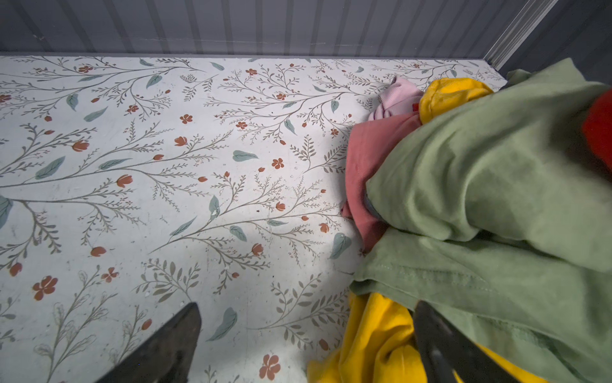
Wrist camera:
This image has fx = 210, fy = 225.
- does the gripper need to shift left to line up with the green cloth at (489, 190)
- no
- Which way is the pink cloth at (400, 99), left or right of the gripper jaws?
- right
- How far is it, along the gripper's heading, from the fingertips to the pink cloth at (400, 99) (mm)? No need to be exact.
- 279 mm
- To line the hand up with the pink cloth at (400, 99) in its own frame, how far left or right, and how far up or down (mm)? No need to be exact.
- right: 144 mm / up: 60 mm
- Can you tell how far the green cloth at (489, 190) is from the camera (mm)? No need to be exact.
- 144 mm
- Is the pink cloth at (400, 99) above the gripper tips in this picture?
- yes
